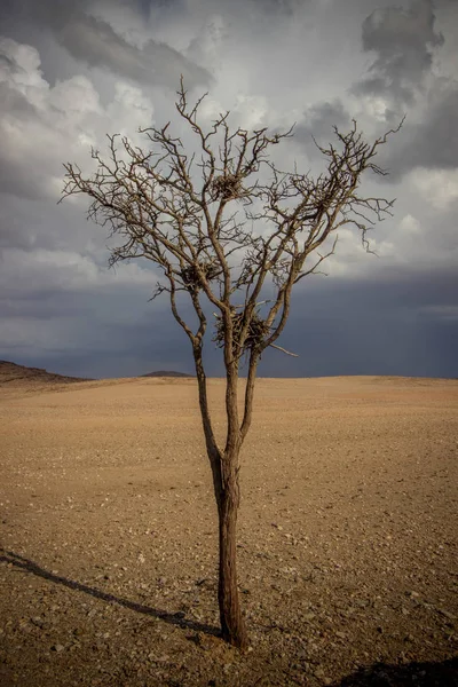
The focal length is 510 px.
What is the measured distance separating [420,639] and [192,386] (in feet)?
133

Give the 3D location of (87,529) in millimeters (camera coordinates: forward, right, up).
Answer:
(9891, -2724, -3584)

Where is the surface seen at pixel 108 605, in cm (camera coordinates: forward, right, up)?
(684, -161, -349)

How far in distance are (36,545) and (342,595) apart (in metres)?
5.37

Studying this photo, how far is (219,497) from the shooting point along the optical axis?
18.7 feet

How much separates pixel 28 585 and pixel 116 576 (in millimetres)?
1248

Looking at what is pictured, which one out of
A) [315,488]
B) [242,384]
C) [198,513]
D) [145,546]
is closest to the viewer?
[145,546]

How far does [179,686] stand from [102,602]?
2197mm

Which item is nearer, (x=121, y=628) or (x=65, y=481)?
(x=121, y=628)

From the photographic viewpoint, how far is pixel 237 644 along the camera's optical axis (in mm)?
5699

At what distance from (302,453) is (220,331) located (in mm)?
11955

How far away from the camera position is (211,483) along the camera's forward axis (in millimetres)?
13398

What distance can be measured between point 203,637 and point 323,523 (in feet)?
16.0

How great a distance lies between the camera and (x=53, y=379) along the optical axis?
199 feet

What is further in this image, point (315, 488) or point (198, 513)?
point (315, 488)

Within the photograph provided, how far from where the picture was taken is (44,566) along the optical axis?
8180 mm

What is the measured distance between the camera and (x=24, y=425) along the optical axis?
22812 mm

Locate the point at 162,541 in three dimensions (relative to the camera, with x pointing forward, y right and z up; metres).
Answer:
(9.25, -1.21, -3.56)

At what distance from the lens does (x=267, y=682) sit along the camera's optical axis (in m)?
5.15

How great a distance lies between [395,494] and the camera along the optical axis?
1231cm

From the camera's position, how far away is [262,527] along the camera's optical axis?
996cm

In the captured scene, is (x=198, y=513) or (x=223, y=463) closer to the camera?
(x=223, y=463)

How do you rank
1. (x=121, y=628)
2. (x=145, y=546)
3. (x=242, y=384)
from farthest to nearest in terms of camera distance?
1. (x=242, y=384)
2. (x=145, y=546)
3. (x=121, y=628)
